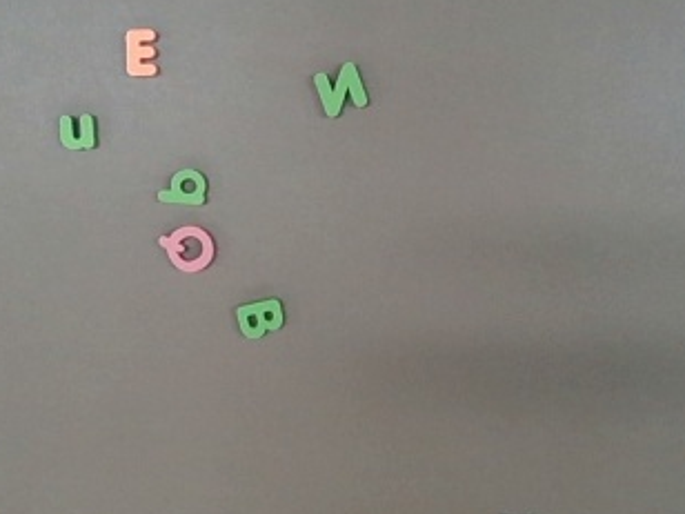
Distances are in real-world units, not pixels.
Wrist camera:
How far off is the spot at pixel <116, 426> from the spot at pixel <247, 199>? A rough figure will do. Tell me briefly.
Looks like 19 centimetres.

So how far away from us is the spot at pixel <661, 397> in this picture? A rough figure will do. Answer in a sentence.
The camera is 63 centimetres from the spot at pixel <661, 397>.

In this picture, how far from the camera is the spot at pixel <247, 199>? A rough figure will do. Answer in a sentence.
The depth is 61 centimetres.

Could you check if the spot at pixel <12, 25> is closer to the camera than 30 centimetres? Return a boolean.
False

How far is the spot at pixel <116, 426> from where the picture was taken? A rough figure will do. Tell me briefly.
63 centimetres or so.

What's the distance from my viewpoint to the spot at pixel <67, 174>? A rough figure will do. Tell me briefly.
Somewhere near 60 centimetres.

